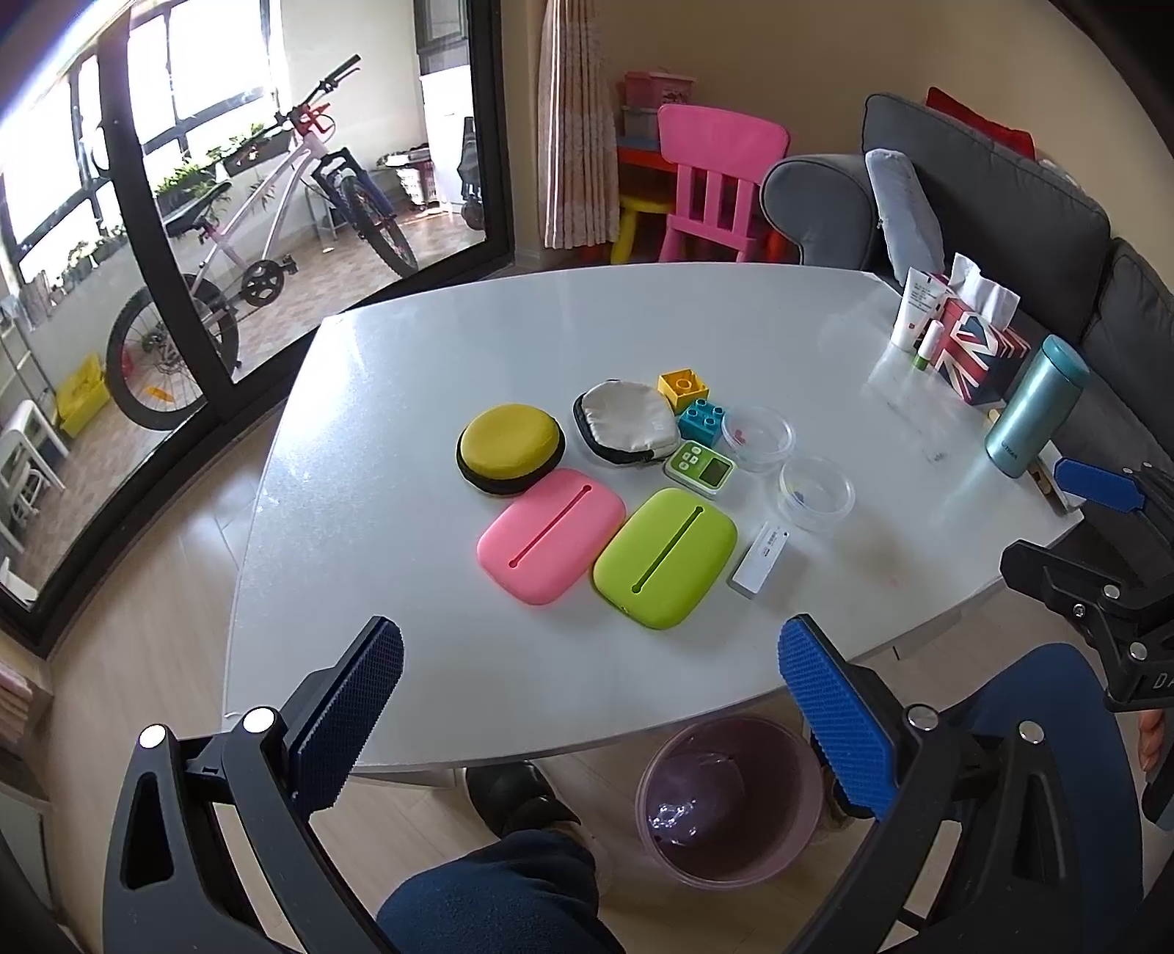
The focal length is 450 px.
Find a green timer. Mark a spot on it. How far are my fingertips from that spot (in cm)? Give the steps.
Where the fingertips would meet: at (591, 615), depth: about 13.1 cm
Green timer: at (695, 465), depth: about 33.3 cm
Ahead = object depth - fingertip depth = 33.3 - 13.1 = 20.2 cm
Right of the fingertips: about 7.8 cm
Down from the fingertips: about -5.9 cm
Total distance = sqrt(ahead^2 + right^2 + down^2) = sqrt(20.2^2 + 7.8^2 + (-5.9)^2) = 22.4 cm
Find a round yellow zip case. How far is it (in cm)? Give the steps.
Location: (511, 445)
Edge pixels: (467, 479), (549, 416)
Apparent span = sqrt((549 - 467)^2 + (479 - 416)^2) = 103 px
Actual span: about 7.6 cm
Distance = focal length * actual span / apparent span = 450 * 7.6 / 103 = 33.2 cm
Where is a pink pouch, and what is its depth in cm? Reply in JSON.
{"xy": [548, 538], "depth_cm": 28.5}
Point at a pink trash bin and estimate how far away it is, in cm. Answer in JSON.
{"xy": [731, 796], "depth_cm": 52.7}
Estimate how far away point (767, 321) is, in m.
0.480
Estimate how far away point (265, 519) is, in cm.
31.1
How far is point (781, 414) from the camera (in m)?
0.354
